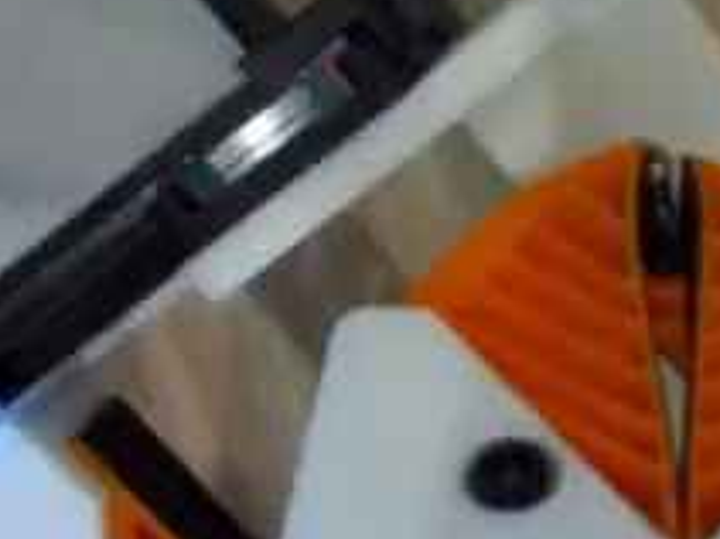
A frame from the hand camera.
Judging from the image, how far is the spot at (435, 127) from the spot at (131, 530)?
[1] 5.1 cm
[2] 10.2 cm
[3] 2.6 cm
[4] 1.3 cm
2

Tell me the distance between the camera and the spot at (131, 530).
[1] 11.4 cm
[2] 24.7 cm
2

distance from camera to the spot at (482, 527)?
[1] 12.4 cm
[2] 25.8 cm
[3] 5.9 cm
[4] 54.1 cm
1

What depth would a depth sensor at the camera report for the spot at (544, 162)?
[1] 13.3 cm
[2] 19.9 cm
2

